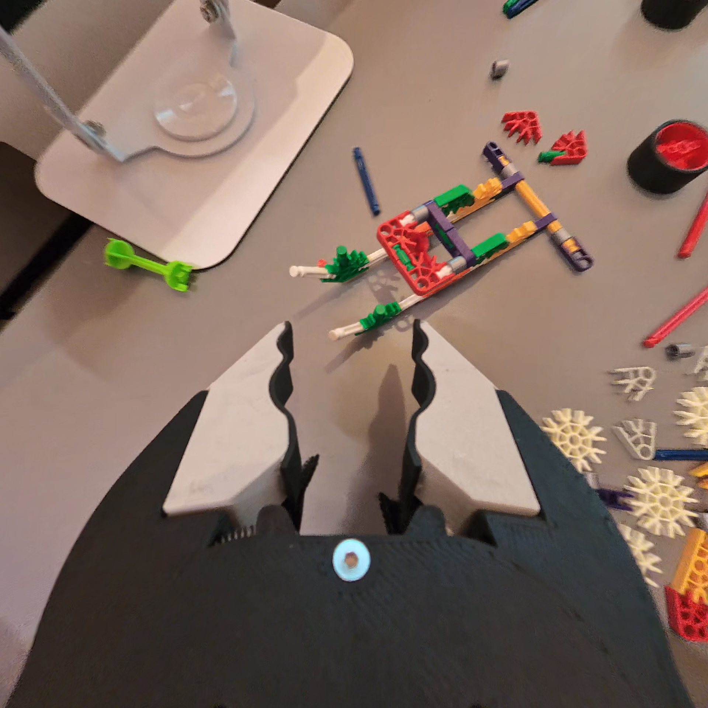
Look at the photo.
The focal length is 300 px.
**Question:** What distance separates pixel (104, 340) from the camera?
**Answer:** 0.200 meters

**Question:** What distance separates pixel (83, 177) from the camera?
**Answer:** 0.220 meters

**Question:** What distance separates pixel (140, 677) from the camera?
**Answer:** 0.038 meters

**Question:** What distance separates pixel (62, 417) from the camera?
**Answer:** 0.191 meters

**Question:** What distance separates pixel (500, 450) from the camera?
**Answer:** 0.072 meters

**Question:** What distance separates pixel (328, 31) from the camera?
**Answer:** 0.247 meters

